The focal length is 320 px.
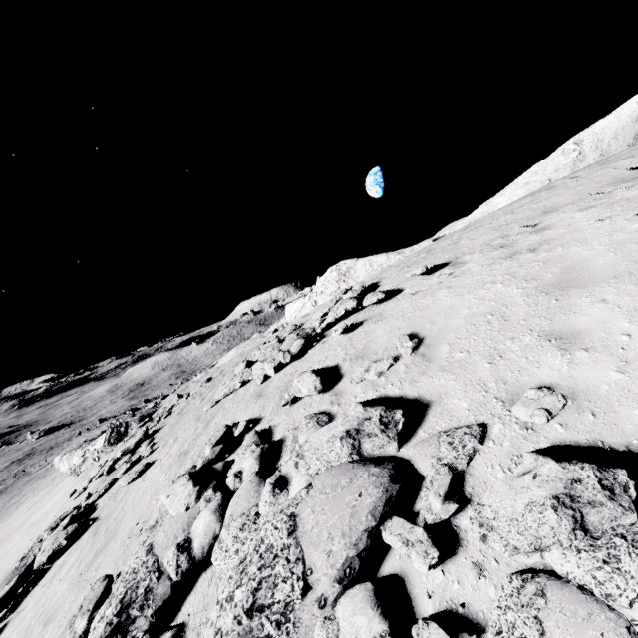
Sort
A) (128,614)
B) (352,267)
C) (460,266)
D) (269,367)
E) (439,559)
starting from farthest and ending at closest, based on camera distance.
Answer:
(352,267), (269,367), (460,266), (128,614), (439,559)

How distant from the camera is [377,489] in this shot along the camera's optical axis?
3949 millimetres

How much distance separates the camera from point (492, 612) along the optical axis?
2650 millimetres

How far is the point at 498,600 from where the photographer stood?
105 inches

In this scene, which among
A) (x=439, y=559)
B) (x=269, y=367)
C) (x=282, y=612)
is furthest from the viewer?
(x=269, y=367)

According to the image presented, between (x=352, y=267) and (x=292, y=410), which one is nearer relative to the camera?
(x=292, y=410)

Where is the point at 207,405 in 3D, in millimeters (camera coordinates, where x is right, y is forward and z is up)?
(-4473, 12836, -3470)

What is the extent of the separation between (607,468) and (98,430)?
80.6 metres

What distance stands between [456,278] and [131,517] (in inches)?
419

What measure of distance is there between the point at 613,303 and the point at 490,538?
11.6 feet

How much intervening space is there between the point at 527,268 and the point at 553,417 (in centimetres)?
352

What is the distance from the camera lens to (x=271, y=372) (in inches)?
422

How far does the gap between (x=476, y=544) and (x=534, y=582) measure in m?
0.59

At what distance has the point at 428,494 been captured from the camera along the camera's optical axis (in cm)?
366

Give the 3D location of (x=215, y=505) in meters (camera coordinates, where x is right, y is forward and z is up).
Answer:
(-1.90, 5.86, -3.43)

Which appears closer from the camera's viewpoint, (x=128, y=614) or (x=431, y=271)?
(x=128, y=614)

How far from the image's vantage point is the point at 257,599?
3.65 meters

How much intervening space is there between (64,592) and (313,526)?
8.04 m

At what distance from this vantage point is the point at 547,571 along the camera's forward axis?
8.86 ft

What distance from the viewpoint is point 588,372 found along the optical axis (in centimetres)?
378

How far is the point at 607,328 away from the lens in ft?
13.3

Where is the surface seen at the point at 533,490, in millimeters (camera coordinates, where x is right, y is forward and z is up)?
(1957, 2906, -1567)

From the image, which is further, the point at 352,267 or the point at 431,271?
the point at 352,267
